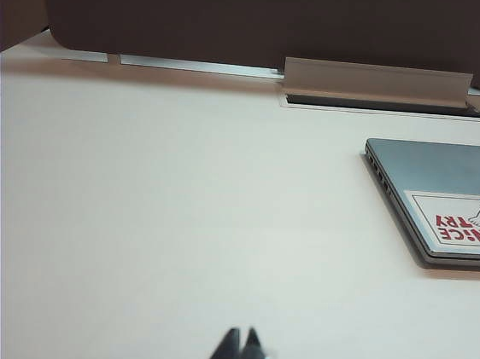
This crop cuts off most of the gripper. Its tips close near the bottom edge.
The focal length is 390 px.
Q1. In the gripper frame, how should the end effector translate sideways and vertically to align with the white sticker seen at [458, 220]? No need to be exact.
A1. 178 millimeters to the right, 130 millimeters down

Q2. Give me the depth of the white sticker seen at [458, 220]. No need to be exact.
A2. about 376 millimeters

